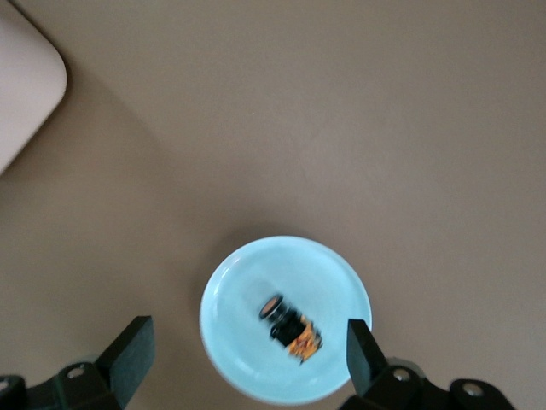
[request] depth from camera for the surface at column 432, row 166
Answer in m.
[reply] Roughly 0.344m from the viewpoint.
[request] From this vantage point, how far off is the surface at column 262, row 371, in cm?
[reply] Approximately 36.5cm.
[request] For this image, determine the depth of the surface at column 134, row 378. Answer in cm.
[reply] That's 12.9cm.
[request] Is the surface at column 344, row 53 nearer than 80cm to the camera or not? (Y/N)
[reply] Y
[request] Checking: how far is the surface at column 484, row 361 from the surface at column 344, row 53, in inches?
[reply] Approximately 14.2in.
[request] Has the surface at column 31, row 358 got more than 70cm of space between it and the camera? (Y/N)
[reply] N
